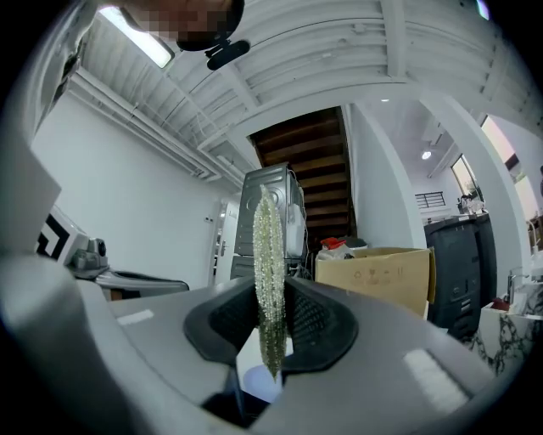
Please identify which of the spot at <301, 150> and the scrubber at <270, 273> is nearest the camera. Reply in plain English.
Of the spot at <301, 150> and the scrubber at <270, 273>, the one in front from the camera's view is the scrubber at <270, 273>.
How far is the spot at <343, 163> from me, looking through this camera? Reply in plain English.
Measured from the camera, the spot at <343, 163> is 157 centimetres away.
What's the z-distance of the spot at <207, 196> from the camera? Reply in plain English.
Measured from the camera, the spot at <207, 196> is 246 centimetres away.
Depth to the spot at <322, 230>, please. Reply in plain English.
Measured from the camera, the spot at <322, 230> is 245 centimetres away.
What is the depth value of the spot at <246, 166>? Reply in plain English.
The spot at <246, 166> appears at a camera distance of 233 centimetres.
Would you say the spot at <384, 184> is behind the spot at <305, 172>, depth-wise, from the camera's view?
No.
